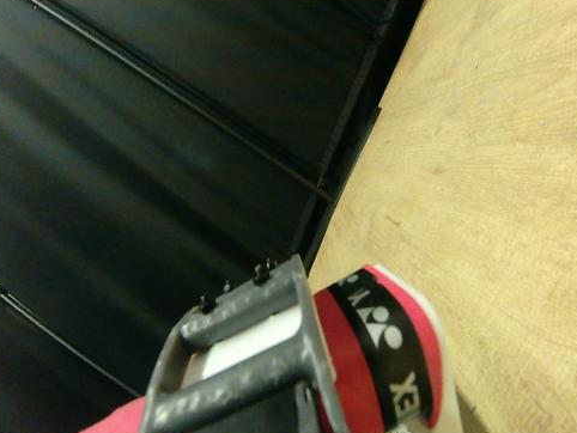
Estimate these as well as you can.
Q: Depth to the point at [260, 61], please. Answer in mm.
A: about 569 mm
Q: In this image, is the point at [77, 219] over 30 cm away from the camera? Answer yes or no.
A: yes
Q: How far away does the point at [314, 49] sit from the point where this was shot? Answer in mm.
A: about 567 mm
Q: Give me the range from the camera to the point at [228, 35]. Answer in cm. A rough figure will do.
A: about 56 cm
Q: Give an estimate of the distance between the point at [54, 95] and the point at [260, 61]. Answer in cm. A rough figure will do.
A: about 36 cm
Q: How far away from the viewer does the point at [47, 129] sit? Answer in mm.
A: about 593 mm
